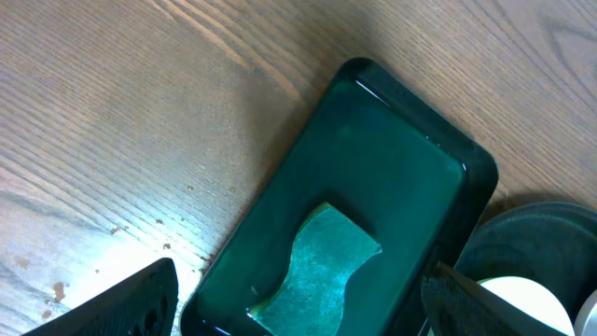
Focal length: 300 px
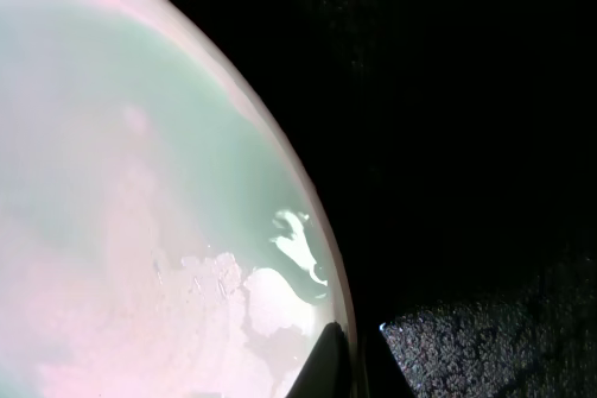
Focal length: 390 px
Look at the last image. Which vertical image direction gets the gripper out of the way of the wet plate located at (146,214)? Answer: down
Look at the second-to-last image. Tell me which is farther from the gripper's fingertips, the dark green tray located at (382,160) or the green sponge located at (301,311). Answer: dark green tray
